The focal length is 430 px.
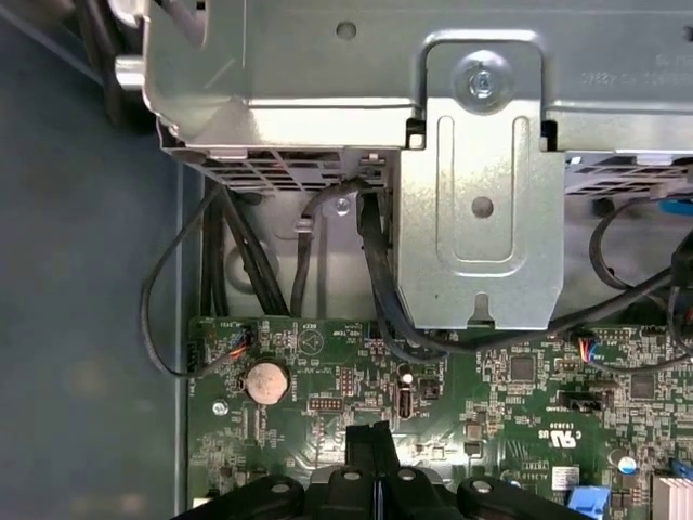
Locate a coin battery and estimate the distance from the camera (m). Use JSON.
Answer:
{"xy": [266, 380], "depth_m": 0.203}

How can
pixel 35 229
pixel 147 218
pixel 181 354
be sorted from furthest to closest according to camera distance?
pixel 181 354
pixel 147 218
pixel 35 229

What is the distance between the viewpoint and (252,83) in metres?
0.127

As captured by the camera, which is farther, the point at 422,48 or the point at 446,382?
the point at 446,382

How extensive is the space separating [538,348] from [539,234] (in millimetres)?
102

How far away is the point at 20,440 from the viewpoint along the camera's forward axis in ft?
0.339

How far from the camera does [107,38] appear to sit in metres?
0.109

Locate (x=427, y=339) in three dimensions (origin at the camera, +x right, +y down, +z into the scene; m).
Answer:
(0.030, 0.027, 0.155)

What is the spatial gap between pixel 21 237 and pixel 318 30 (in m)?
0.097

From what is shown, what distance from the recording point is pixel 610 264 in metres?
0.218

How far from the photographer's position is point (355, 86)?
0.126 metres

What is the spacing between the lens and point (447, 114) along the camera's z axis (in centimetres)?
12.5

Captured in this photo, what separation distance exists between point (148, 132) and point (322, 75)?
8.0 centimetres

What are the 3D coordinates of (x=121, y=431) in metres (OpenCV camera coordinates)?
(-0.081, 0.061, 0.154)

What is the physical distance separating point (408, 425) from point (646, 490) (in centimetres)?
11.9

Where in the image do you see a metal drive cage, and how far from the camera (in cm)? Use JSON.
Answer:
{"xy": [476, 194], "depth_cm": 12.5}

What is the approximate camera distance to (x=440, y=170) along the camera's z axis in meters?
0.125

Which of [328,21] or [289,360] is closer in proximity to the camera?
[328,21]

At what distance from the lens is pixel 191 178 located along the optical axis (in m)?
0.206
